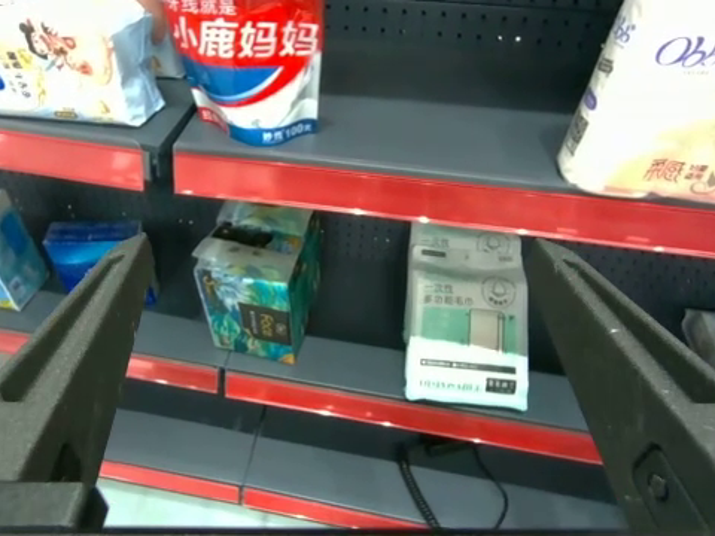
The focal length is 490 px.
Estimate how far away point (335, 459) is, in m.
0.997
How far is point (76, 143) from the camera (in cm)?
47.5
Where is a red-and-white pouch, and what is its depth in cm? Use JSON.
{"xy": [248, 67], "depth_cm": 43.0}
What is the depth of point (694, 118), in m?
0.367
